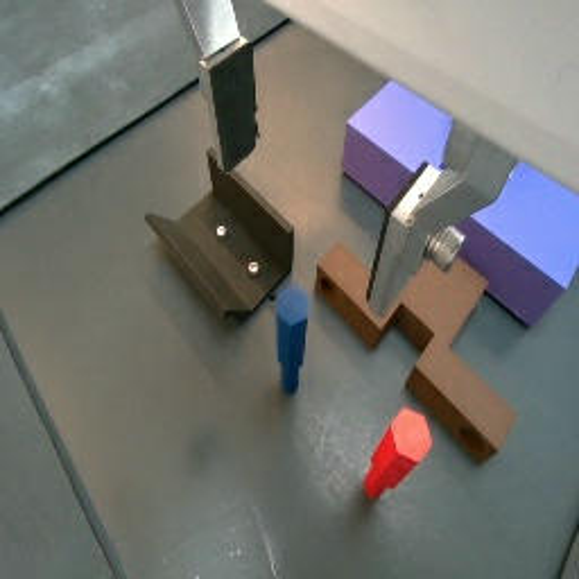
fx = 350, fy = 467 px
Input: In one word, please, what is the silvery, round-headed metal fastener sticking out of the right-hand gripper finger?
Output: Screw
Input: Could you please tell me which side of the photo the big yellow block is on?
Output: The big block is purple rather than yellow, and it is on the right side.
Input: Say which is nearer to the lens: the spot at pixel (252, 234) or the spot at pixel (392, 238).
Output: the spot at pixel (392, 238)
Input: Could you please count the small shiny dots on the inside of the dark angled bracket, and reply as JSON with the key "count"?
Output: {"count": 2}
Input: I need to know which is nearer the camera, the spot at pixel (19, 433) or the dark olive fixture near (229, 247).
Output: the spot at pixel (19, 433)
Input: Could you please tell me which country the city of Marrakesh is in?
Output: It is in Morocco
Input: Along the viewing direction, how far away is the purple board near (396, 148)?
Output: 35.6 cm
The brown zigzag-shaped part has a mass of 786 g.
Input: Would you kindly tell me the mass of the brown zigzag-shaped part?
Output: The brown zigzag-shaped part has a mass of 786 g.
